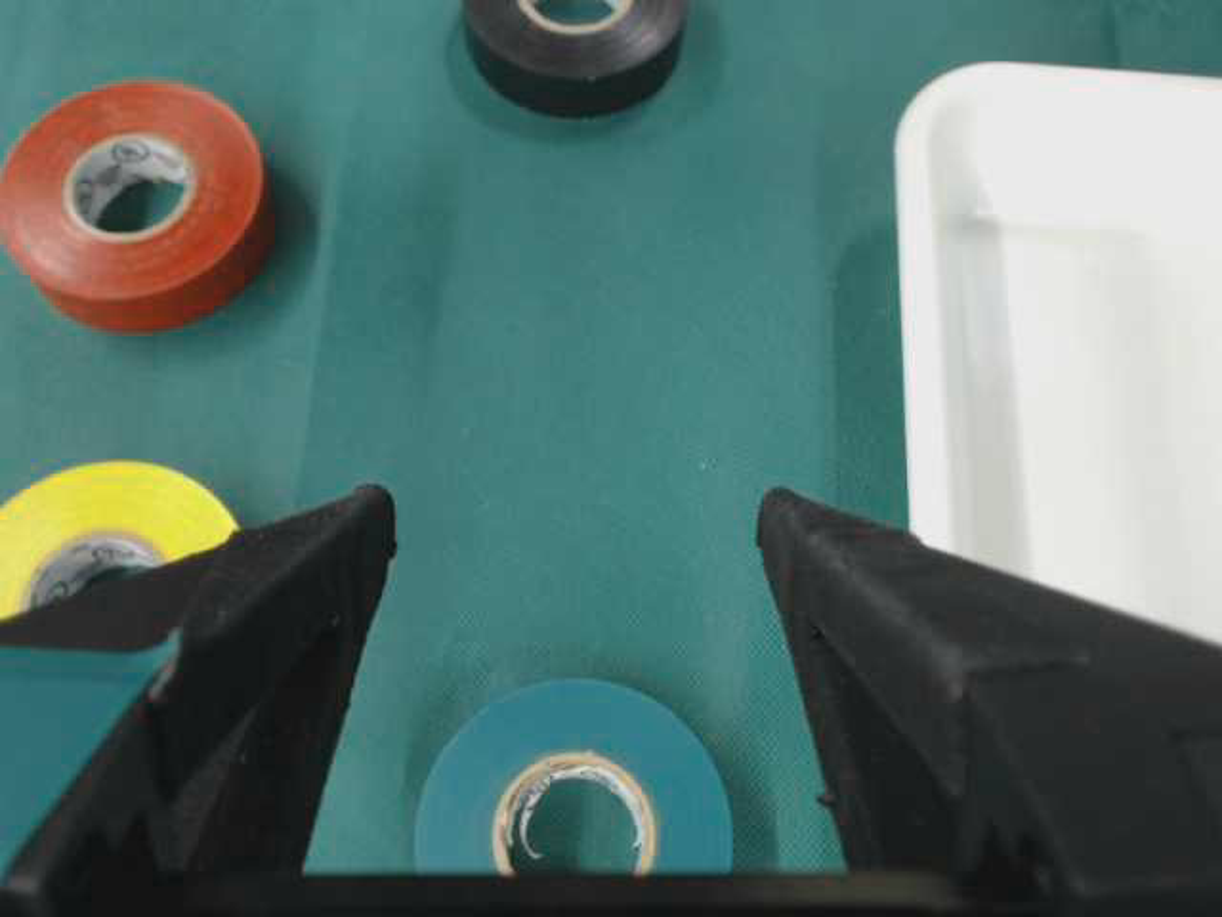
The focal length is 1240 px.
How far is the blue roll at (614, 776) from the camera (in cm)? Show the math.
Physical size ≈ 6.6 cm
Edge pixels: (428, 776), (718, 776)
Size in pixels = 718 - 428 = 290 px
Depth = focal length × physical size / size in pixels = 1240 × 6.6 / 290 = 28.2 cm
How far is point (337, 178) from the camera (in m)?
0.37
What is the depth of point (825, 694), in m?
0.13
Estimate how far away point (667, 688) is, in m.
0.31
